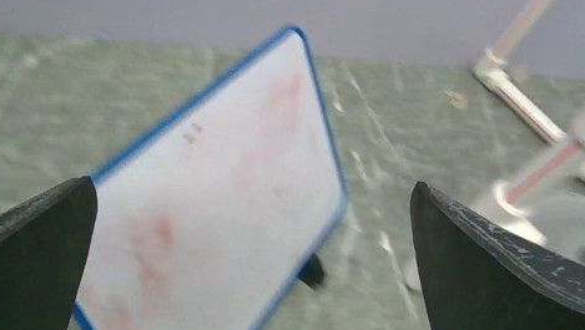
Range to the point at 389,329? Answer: 0.540 m
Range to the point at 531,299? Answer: 0.079 m
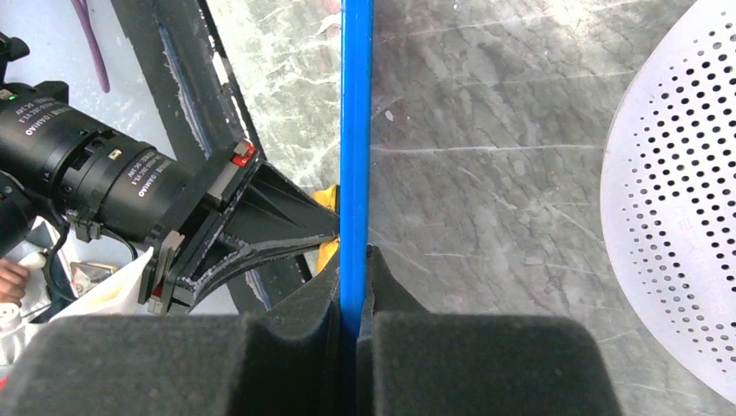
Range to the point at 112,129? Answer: 0.215 m
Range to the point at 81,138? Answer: 0.199 m
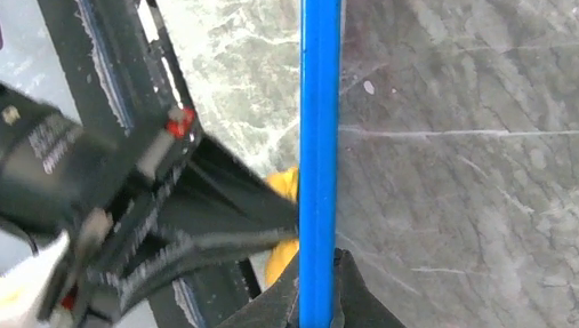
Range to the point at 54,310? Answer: 0.204 m
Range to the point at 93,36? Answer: 0.417 m
